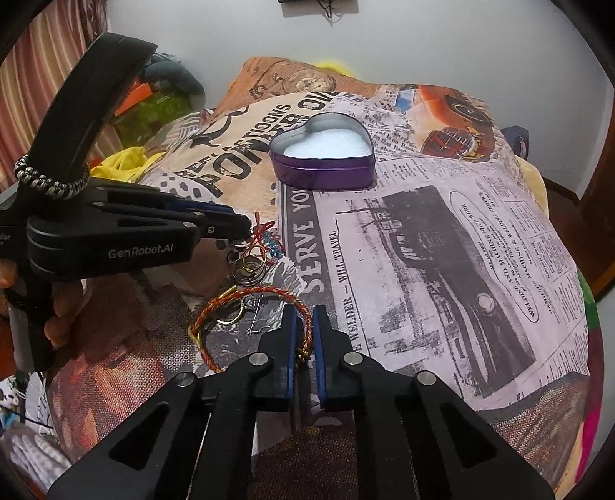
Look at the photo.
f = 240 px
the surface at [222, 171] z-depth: 22.9 cm
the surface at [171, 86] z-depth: 112.6 cm
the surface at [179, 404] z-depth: 5.3 cm
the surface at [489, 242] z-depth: 13.8 cm
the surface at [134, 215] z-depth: 9.7 cm
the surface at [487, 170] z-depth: 20.3 cm
